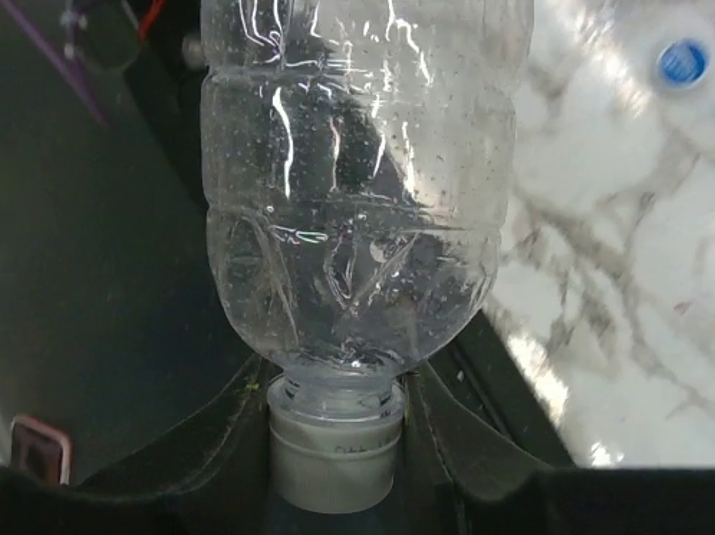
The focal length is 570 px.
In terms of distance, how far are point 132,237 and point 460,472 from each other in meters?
0.490

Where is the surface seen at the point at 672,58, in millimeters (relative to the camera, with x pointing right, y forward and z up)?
(187, 333, 124)

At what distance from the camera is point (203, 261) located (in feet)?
1.572

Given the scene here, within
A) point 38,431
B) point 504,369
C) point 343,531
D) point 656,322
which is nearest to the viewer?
point 656,322

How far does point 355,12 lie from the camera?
86mm

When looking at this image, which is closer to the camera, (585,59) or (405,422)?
(405,422)

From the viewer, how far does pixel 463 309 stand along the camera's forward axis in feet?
0.360

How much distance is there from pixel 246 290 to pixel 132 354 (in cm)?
46.5

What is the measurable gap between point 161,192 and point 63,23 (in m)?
0.183

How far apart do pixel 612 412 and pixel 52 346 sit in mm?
514

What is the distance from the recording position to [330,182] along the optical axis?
0.091 m

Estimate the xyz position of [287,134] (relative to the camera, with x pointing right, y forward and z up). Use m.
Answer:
(-0.011, 0.091, 0.021)

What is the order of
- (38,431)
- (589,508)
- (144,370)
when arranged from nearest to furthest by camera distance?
(589,508) → (144,370) → (38,431)

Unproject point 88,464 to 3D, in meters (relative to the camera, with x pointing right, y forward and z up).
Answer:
(-0.271, 0.560, -0.198)

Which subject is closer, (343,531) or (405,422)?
(405,422)

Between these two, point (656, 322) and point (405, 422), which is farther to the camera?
point (656, 322)

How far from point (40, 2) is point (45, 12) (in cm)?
1.1

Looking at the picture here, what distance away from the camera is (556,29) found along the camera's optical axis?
358 mm

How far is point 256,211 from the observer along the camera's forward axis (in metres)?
0.097

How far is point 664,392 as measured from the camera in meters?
0.351

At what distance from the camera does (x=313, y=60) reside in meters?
0.088

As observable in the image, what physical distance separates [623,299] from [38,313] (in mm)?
536

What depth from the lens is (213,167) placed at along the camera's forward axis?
0.103 meters
